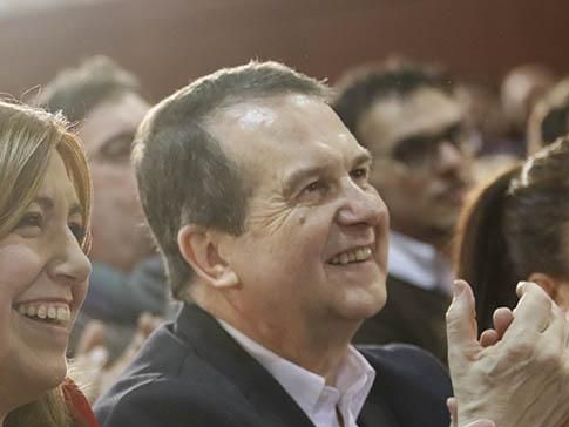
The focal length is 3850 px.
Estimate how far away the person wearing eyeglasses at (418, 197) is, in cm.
323.3
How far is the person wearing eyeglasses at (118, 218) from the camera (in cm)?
348.4
